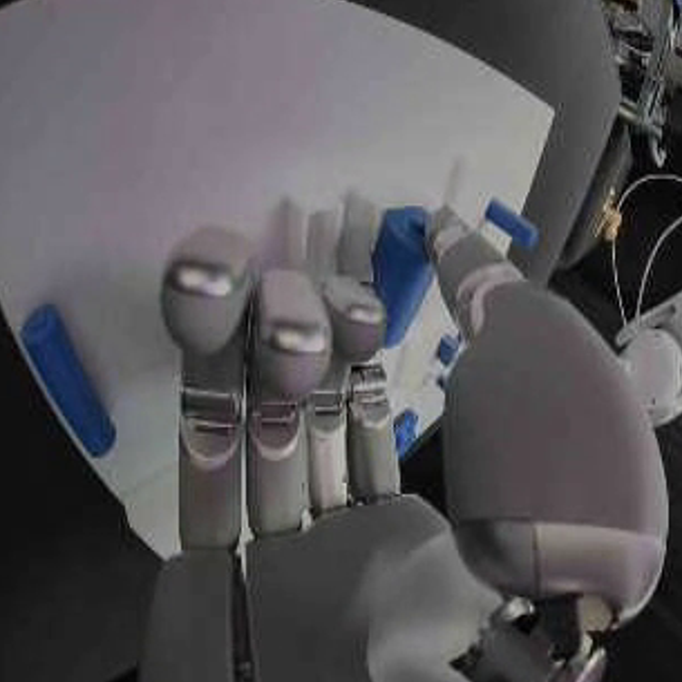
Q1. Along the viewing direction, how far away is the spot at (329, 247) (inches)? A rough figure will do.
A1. That's 6 in.

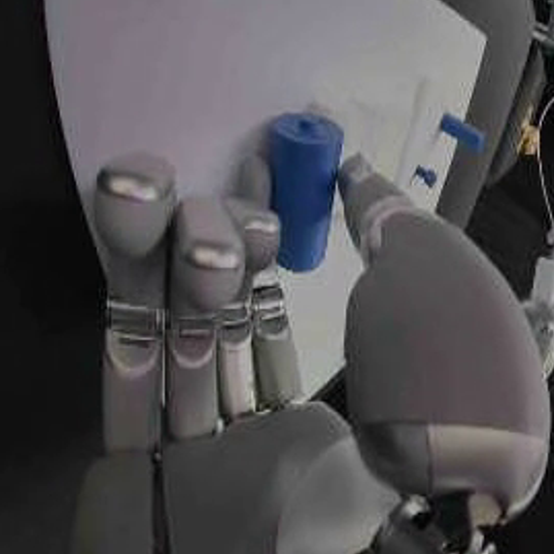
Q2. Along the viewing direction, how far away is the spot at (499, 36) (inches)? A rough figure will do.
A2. That's 9 in.

